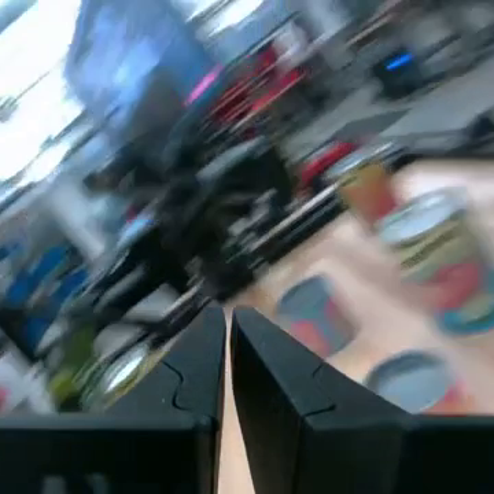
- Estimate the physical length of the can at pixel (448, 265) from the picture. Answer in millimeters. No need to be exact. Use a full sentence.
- Along its longest axis, the can at pixel (448, 265) measures 114 mm.
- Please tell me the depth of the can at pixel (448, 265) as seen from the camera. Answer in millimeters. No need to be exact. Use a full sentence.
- From where the picture was taken, the can at pixel (448, 265) is about 333 mm away.
